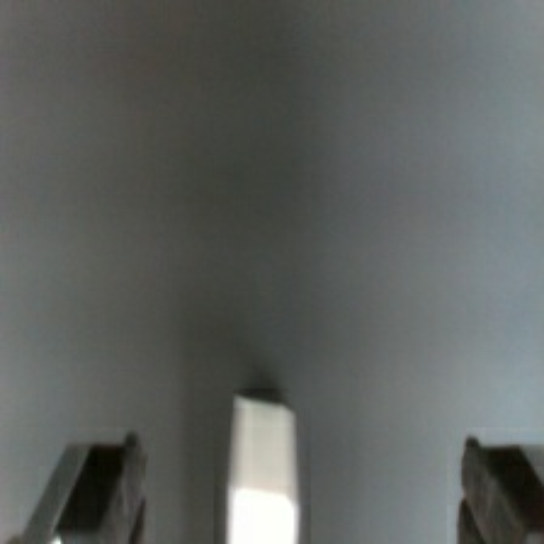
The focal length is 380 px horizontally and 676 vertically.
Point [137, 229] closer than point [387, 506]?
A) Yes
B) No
A) Yes
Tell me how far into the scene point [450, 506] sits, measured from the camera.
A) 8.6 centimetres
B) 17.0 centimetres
B) 17.0 centimetres
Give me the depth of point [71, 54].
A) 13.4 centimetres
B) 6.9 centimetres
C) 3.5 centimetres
A) 13.4 centimetres
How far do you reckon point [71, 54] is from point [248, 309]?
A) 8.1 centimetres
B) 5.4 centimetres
A) 8.1 centimetres
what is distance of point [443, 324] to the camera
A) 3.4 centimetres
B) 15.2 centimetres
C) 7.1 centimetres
B) 15.2 centimetres
